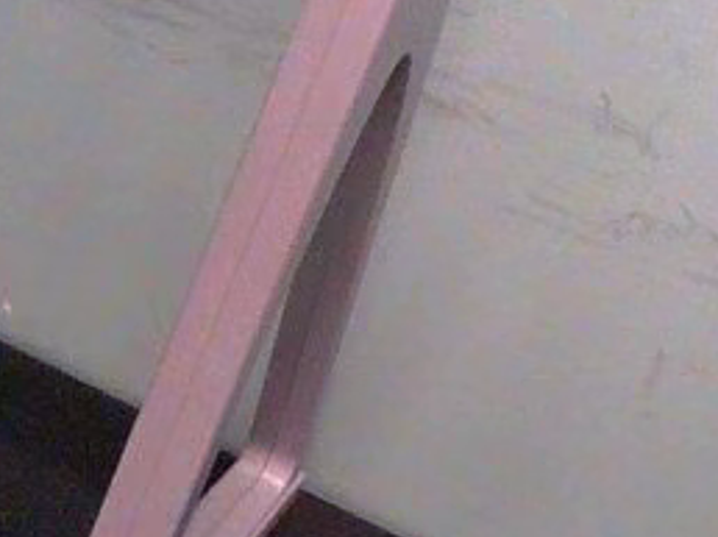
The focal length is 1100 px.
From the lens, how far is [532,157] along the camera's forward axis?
390 mm

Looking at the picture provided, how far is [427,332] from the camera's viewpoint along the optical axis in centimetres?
41.6

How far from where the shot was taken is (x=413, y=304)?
0.414 metres

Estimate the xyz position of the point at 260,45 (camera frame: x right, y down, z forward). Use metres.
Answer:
(-0.036, -0.081, 0.415)

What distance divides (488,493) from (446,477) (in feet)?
0.058

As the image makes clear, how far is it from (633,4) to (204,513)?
22.6 centimetres

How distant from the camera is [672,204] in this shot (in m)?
0.381

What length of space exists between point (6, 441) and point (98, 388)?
67 mm

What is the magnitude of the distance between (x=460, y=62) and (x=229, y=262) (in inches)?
5.98

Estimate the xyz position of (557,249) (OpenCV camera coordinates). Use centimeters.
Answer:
(7.1, -0.6, 39.5)

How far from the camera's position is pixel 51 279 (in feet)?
1.516

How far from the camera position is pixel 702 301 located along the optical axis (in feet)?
1.265

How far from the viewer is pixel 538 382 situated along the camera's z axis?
1.341 feet

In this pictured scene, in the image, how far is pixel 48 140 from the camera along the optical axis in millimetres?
447

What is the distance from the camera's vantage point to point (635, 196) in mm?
384

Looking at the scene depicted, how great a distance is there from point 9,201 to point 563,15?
23.6cm

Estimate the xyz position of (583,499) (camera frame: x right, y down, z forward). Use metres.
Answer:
(0.086, 0.089, 0.415)

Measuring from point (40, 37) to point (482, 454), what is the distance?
9.33 inches
